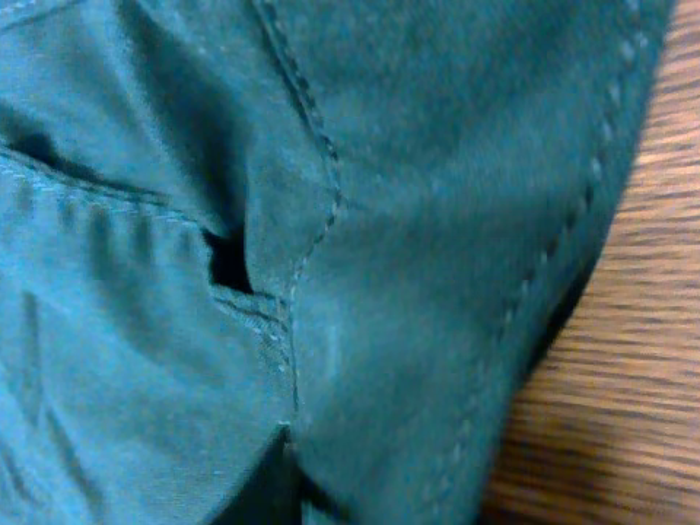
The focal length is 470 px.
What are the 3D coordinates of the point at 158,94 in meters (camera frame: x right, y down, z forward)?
(-0.062, -0.054, 0.152)

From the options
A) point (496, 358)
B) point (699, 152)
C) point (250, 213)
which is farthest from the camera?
point (250, 213)

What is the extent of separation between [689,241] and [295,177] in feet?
0.279

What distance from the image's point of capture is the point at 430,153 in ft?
0.320

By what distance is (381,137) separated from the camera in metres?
0.104

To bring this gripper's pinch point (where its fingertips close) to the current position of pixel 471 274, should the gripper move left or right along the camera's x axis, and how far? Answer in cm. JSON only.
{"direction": "right", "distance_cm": 2.3}

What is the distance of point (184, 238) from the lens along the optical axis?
15.1cm

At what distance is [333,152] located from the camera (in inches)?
4.44

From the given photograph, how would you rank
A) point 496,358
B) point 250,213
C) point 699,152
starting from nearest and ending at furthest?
point 699,152 < point 496,358 < point 250,213

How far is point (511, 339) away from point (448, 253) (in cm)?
2.0

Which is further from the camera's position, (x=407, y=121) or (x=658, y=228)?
(x=407, y=121)

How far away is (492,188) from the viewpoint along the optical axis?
9.1cm

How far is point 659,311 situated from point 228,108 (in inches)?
4.58

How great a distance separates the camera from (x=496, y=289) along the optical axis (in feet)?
0.295

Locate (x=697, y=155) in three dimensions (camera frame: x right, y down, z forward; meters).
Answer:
(0.052, -0.016, 0.070)

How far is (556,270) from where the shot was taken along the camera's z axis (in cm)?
8.6

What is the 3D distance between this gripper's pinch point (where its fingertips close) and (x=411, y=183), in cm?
5.3

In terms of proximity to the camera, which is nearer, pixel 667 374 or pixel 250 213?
pixel 667 374

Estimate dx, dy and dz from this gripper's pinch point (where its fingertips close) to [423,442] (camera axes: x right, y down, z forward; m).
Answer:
(0.014, 0.002, 0.000)

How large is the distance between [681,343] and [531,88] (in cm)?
5.0

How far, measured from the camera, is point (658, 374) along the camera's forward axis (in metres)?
0.075

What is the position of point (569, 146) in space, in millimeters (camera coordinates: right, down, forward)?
(39, -21, 84)

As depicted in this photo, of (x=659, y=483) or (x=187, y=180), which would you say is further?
(x=187, y=180)

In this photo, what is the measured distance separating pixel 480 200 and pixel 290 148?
54mm

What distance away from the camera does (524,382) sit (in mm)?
90

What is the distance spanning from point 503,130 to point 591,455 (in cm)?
6.1

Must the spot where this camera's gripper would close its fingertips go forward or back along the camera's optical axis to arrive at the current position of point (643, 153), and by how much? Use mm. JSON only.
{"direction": "back", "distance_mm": 20}
